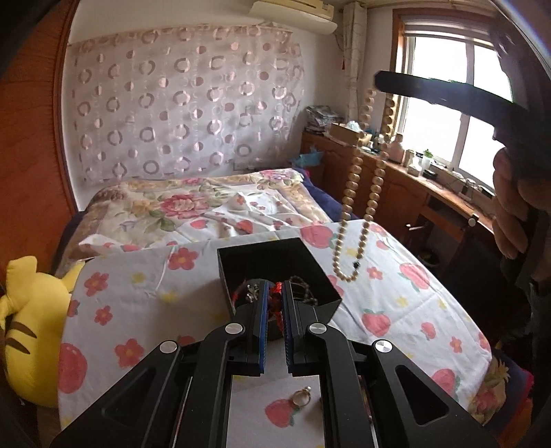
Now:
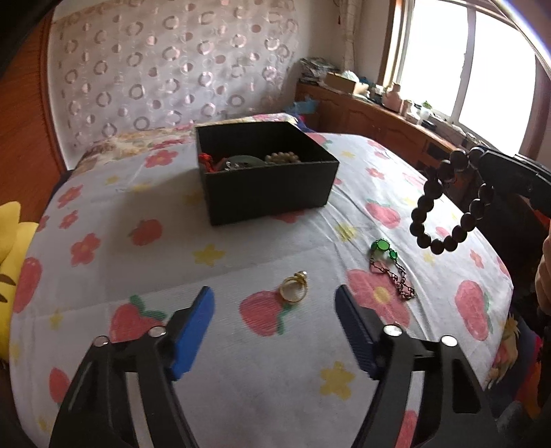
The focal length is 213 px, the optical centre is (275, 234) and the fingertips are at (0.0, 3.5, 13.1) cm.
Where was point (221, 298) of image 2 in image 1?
[251, 404]
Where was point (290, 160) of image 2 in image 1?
[302, 288]
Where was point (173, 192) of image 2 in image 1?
[201, 308]
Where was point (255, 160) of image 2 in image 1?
[271, 286]
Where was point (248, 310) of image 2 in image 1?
[270, 411]
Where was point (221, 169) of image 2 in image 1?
[243, 293]
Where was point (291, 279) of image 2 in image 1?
[300, 391]
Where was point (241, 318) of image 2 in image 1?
[265, 417]
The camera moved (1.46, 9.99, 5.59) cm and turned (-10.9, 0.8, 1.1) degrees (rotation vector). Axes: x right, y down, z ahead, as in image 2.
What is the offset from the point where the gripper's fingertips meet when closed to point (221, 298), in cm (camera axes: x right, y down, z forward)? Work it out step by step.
Same point in image 1: (251, 404)
Lens distortion: too large to triangulate
Depth ≈ 14.5 cm
Right of the camera ≈ -3.9 cm
Down from the camera ≈ 4.6 cm
From the fingertips = (right, down, depth) − fingertips = (-3.9, 4.6, 14.5) − (0.0, 3.5, 13.1) = (-3.9, 1.1, 1.4) cm
Between the fingers? maybe
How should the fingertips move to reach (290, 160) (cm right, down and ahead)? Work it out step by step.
Same point in image 1: (302, 288)
Lens distortion: small
With the camera's turn undone = (302, 288) rotated by (10.9, -0.8, -1.1) degrees = (299, 246)
Shift in y = 246 − 160 = 86 px
Pixels from centre = 246 − 234 = 12 px
Depth = (focal length × move down − pixels from centre × move ahead) / shift = (213 × 9.99 − 12 × 5.59) / 86 = (2127.87 − 67.08) / 86 = 2060.79 / 86 = 24.0 cm
Right of the camera ≈ 1.8 cm
Down from the camera ≈ -8.8 cm
From the fingertips = (right, down, depth) − fingertips = (1.8, -8.8, 24.0) − (0.0, 3.5, 13.1) = (1.8, -12.3, 10.9) cm
Between the fingers? no
